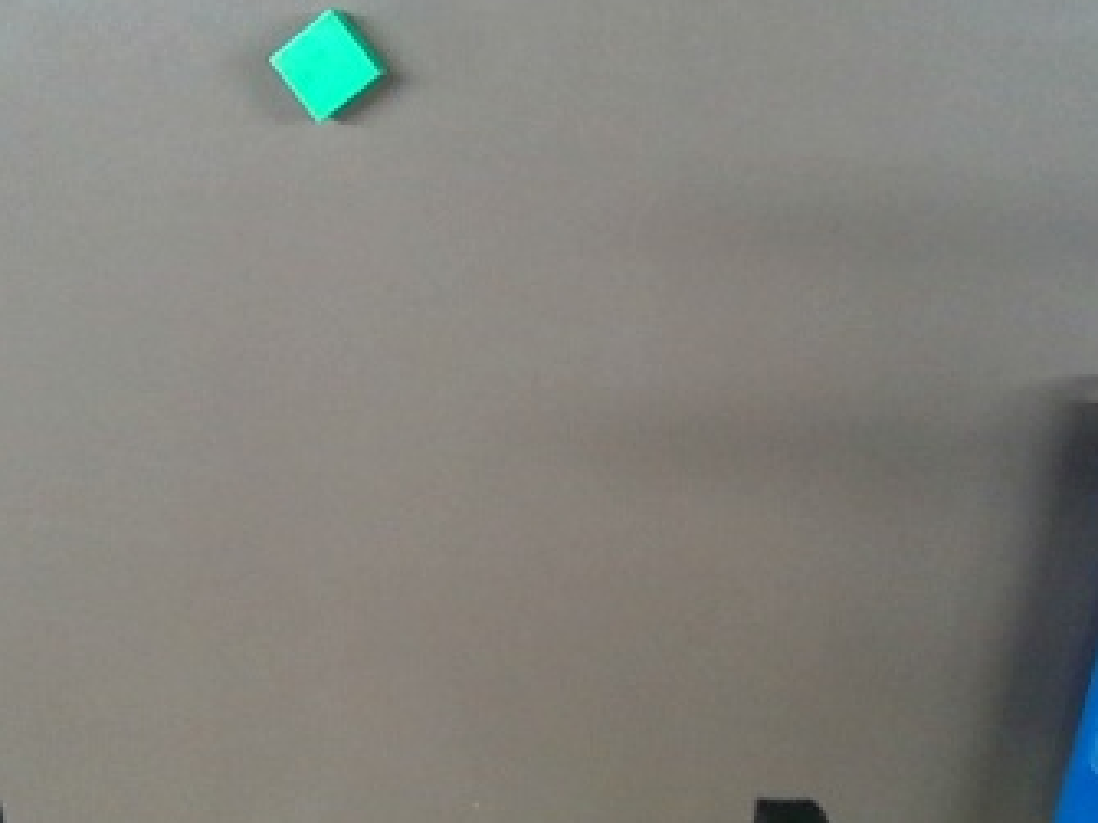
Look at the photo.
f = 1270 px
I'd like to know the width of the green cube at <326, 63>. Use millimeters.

Approx. 37 millimeters

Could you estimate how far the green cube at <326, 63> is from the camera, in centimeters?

Approx. 55.6 centimeters

